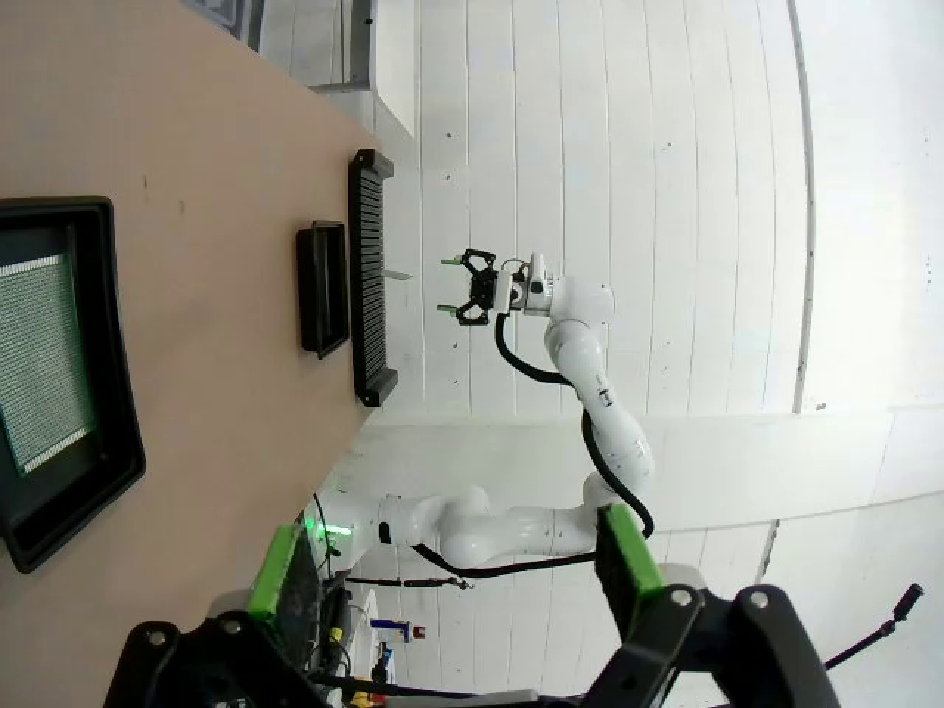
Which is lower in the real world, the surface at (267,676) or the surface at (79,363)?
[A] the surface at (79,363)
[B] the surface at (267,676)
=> A
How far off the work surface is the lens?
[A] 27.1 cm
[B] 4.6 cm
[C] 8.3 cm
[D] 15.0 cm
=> A
